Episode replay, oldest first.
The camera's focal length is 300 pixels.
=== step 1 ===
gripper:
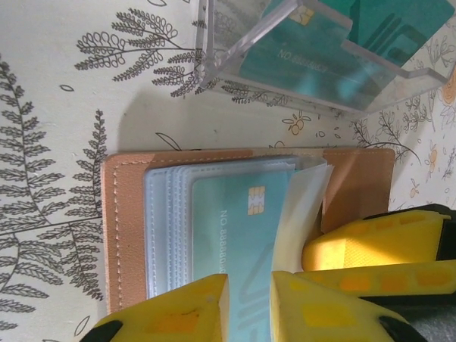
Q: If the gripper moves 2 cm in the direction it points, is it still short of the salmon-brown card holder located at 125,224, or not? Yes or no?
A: no
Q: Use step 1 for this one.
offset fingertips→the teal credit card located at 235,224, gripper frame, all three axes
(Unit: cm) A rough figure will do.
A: left by 1, then up by 1, then forward by 2
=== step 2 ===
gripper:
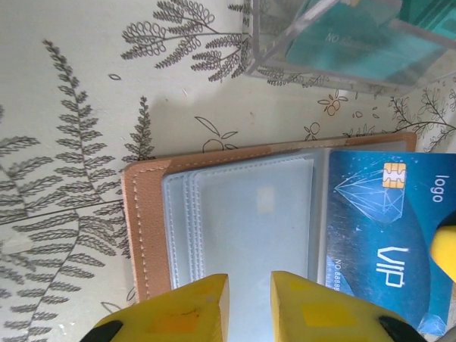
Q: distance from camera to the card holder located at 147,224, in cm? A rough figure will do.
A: 10
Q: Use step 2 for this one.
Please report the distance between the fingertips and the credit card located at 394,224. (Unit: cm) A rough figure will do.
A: 7
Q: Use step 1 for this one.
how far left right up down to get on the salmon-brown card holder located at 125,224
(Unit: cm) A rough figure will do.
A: left by 4, then up by 2
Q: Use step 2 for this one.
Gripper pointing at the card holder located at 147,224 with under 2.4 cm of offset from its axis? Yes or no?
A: no
